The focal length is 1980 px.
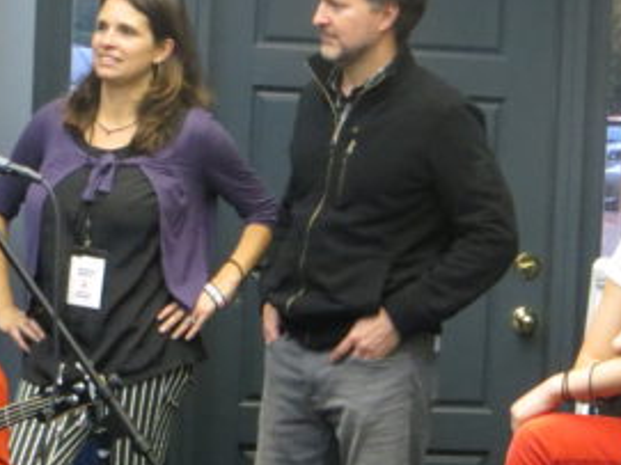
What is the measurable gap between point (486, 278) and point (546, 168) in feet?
4.25

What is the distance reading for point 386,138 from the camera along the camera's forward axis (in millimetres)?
4407

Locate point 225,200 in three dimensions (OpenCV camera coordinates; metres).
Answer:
(-0.21, -0.08, 4.86)

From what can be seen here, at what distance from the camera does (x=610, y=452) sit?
11.2ft

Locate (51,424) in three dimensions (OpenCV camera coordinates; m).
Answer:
(-0.60, 0.45, 4.60)

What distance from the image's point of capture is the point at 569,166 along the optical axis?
562cm

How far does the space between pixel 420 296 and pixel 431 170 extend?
0.28 meters

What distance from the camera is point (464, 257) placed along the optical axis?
14.3 feet

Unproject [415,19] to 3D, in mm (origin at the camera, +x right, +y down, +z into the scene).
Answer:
(242, -489, 4562)

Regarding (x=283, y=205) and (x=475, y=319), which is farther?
(x=475, y=319)

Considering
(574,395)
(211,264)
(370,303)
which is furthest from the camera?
(211,264)

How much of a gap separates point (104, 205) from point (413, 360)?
802mm

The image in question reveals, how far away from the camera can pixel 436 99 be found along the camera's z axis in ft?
14.6

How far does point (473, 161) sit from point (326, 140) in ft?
1.13

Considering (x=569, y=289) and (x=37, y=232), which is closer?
(x=37, y=232)

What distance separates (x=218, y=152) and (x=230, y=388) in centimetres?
96

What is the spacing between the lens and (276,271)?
4584 millimetres

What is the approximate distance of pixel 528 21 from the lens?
5.60 meters

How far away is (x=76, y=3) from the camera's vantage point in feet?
17.6

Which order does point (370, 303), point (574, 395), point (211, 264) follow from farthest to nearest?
point (211, 264) → point (370, 303) → point (574, 395)

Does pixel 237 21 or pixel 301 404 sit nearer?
pixel 301 404

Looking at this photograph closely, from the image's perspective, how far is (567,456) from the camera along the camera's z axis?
343 cm

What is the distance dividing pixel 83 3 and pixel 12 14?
8.9 inches
